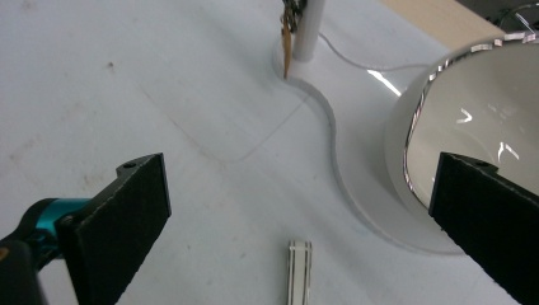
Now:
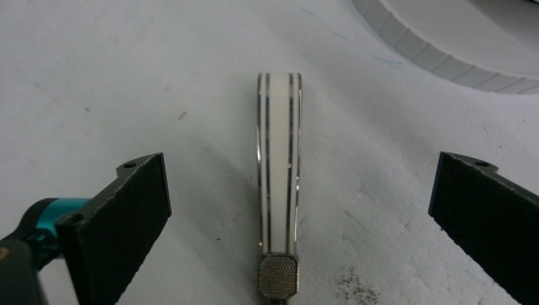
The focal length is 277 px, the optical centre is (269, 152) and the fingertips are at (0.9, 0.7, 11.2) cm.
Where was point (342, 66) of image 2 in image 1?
[334, 232]
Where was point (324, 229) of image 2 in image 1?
out of view
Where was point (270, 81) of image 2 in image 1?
[295, 243]
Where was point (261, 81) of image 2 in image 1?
[290, 243]
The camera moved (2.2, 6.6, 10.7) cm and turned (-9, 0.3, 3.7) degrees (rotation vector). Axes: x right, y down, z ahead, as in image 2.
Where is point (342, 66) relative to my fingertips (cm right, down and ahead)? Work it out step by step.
In image 1: (334, 232)
Lens distortion: small
With the camera's turn undone = (334, 232) rotated by (9, -0.3, -3.7) degrees = (334, 182)
Parallax in y = 182 - 66 = 116 px
Pixels from centre = 182 - 152 = 30 px
Depth = (focal length · move down - pixels from centre · move ahead) / parallax = (277 · 6.6 - 30 · 10.7) / 116 = (1828.2 - 321) / 116 = 1507.2 / 116 = 13.0 cm
Right of the camera = (x - centre x) · depth / focal length = (342 - 269) · 13.0 / 277 = 3.4 cm
Down from the camera = (y - centre y) · depth / focal length = (66 - 152) · 13.0 / 277 = -4.0 cm
From the fingertips = (right, down, depth) - fingertips = (3.4, -4.0, 13.0) - (0.9, 0.7, 11.2) = (2.5, -4.7, 1.8) cm
Between the fingers? no
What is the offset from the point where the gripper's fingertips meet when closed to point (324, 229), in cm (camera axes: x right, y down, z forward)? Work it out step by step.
In image 1: out of view, so can't triangulate
Depth by eye ≈ 11.7 cm
Right of the camera = (x - centre x) · depth / focal length = (324 - 269) · 11.7 / 277 = 2.3 cm
Down from the camera = (y - centre y) · depth / focal length = (229 - 152) · 11.7 / 277 = 3.3 cm
From the fingertips = (right, down, depth) - fingertips = (2.3, 3.3, 11.7) - (0.9, 0.7, 11.2) = (1.4, 2.6, 0.5) cm
Between the fingers? no
